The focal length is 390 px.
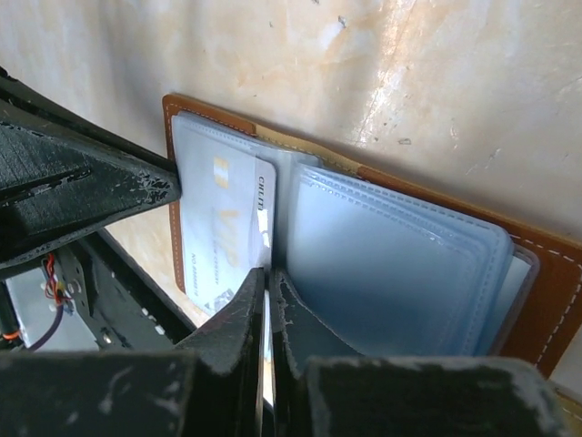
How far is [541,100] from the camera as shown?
0.080 metres

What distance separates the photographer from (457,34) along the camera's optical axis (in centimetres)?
8.6

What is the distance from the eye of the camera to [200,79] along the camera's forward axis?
15.0 centimetres

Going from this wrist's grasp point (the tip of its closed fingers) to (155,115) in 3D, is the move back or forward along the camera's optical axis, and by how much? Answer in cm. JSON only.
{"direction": "forward", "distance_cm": 3.1}

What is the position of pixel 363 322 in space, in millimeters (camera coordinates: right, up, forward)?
(22, -31, 118)

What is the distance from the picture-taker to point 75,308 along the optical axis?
38.9cm

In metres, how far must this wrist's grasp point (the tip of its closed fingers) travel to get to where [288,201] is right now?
0.034

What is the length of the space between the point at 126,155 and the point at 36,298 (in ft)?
1.695

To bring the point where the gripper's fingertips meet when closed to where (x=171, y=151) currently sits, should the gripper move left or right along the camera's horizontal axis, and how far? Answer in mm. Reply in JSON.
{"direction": "left", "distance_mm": 46}

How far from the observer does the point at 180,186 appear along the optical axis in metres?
0.170

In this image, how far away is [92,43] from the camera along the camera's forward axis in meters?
0.199

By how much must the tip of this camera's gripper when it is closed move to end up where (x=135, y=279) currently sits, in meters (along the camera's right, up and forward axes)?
(-0.107, -0.023, 0.137)

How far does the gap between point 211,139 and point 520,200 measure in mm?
101

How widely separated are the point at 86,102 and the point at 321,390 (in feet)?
0.803

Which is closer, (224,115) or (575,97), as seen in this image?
(575,97)

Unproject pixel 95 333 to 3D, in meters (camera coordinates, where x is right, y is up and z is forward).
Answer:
(-0.184, -0.108, 0.362)

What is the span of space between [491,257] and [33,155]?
153 mm

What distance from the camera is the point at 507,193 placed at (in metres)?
0.090

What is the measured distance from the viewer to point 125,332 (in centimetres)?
30.9

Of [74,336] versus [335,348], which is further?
[74,336]

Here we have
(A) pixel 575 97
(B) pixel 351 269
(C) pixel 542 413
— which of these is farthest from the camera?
(B) pixel 351 269

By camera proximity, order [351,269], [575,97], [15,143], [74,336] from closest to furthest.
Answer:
[575,97] → [351,269] → [15,143] → [74,336]

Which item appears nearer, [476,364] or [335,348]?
[476,364]

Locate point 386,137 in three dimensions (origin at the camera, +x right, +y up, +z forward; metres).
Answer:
(0.025, 0.022, 0.106)

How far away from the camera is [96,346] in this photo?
376 mm
